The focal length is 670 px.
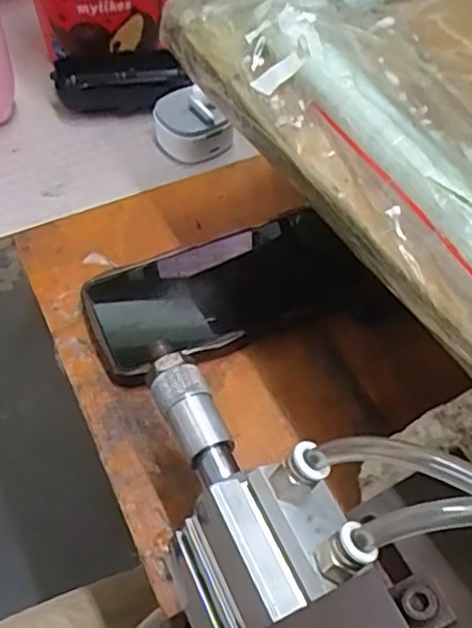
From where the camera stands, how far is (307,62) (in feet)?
0.997

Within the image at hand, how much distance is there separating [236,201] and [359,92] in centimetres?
18.1

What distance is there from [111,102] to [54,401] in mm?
750

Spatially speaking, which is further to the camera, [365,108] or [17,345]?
[17,345]

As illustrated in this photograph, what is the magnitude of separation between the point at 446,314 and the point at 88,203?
1.005ft

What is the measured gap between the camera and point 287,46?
312mm

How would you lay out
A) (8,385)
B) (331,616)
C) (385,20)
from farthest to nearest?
1. (8,385)
2. (385,20)
3. (331,616)

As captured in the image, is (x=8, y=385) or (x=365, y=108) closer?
(x=365, y=108)

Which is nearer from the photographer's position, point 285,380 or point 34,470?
point 285,380

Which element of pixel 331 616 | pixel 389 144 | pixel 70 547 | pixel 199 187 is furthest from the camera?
pixel 70 547

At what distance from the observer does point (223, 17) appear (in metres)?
0.346

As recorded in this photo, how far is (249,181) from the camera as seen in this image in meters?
0.468

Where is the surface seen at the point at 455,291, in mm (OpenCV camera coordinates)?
(74, -8, 230)

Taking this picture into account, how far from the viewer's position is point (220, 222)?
17.49 inches

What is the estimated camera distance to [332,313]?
0.390 m

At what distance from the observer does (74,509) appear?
105.4cm

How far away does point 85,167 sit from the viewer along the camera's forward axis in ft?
1.595

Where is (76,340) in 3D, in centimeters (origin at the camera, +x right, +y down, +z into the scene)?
(-9.4, 1.6, 39.0)

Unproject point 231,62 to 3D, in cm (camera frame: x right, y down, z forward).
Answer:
(-0.3, -11.8, 32.0)

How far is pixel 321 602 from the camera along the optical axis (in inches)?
7.92

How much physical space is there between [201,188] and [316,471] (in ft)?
0.936

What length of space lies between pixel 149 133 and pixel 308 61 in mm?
227

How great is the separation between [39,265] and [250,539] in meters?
0.265
